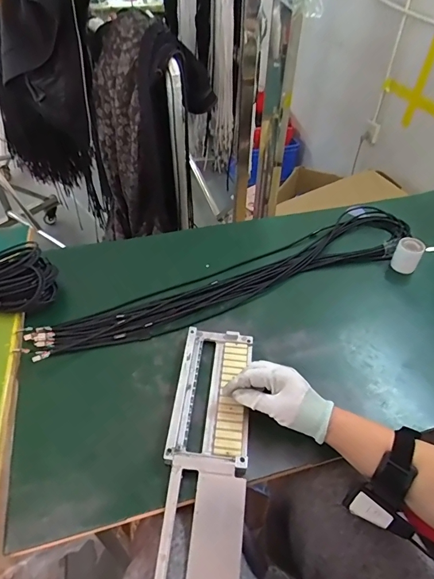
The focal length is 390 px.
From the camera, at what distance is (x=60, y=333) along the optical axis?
59.4cm

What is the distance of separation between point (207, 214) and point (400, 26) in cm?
109.2

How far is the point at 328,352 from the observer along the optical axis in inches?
23.54

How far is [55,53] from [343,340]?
0.89 metres

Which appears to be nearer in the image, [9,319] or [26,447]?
[26,447]

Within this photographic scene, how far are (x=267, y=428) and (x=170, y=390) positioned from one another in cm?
14.3

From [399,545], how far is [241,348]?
30.1 cm

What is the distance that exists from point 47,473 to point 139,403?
0.13 m

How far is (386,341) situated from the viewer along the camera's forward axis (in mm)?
616

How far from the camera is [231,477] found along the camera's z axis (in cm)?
45.2

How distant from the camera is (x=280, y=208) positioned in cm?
181.2

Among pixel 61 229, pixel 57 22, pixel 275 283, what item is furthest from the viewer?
pixel 61 229

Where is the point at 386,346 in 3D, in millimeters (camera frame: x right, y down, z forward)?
(266, 90, 610)

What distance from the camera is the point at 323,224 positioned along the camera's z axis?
2.761 feet

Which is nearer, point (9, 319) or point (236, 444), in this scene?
point (236, 444)

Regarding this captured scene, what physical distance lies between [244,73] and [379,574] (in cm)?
111.3

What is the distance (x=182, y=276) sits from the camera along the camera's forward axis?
0.85 m

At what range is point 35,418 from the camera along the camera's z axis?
19.86 inches

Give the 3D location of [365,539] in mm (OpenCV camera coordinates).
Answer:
(171, 287, 445)

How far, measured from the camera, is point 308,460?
47.6 cm

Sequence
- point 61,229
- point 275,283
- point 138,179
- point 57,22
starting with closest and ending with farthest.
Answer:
point 275,283 < point 57,22 < point 138,179 < point 61,229

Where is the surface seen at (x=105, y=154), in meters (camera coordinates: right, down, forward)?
(-0.311, -0.376, 1.078)

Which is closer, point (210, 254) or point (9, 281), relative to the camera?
point (9, 281)
